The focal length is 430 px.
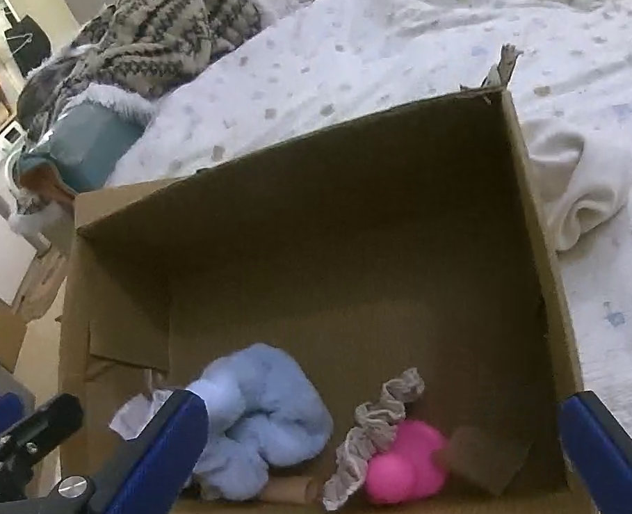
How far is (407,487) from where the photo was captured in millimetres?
188

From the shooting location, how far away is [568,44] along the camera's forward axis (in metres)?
0.46

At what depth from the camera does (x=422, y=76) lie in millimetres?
517

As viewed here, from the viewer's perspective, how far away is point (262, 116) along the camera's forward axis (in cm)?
64.2

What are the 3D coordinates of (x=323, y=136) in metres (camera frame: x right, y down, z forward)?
(0.003, -0.057, 0.197)

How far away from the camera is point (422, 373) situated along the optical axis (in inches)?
9.33

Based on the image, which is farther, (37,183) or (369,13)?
(369,13)

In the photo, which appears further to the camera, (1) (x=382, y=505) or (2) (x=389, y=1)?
(2) (x=389, y=1)

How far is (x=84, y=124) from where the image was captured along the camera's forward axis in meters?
0.58

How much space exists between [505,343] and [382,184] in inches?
4.49

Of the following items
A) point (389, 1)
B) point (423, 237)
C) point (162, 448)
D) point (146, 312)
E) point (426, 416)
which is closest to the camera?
point (162, 448)

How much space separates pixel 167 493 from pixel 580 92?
1.538ft

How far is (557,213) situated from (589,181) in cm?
3.0

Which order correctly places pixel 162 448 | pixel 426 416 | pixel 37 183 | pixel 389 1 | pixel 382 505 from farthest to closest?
pixel 389 1 → pixel 37 183 → pixel 426 416 → pixel 382 505 → pixel 162 448

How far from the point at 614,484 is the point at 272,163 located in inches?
7.82

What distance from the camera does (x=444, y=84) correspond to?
48.7cm

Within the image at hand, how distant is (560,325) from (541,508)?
3.34 inches

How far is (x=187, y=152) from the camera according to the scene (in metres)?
0.58

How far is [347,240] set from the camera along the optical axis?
11.33 inches

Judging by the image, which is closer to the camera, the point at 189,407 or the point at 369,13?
the point at 189,407

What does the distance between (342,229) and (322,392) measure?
10.8cm

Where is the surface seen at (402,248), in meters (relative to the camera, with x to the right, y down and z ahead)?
(0.055, -0.005, 0.269)

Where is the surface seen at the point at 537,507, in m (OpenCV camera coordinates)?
(0.092, 0.109, 0.144)
